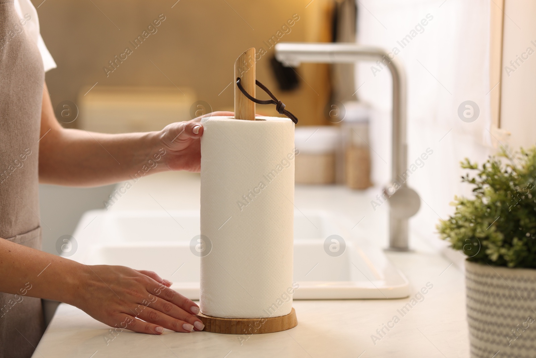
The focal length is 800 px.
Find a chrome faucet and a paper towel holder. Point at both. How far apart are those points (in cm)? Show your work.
Chrome faucet: at (399, 164), depth ~ 127.4 cm
Paper towel holder: at (261, 322), depth ~ 91.1 cm
Offset across the image ~ 28.4 cm
Depth offset = 127.4 - 91.1 = 36.3 cm
Total distance = sqrt(offset across the image**2 + depth offset**2) = sqrt(28.4**2 + 36.3**2) = 46.1 cm
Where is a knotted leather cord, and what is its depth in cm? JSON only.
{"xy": [267, 101], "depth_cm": 91.7}
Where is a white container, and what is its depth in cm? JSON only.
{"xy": [316, 154], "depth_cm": 201.9}
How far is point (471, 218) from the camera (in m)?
0.776
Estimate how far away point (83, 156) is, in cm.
115.0
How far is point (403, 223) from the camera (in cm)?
129.9
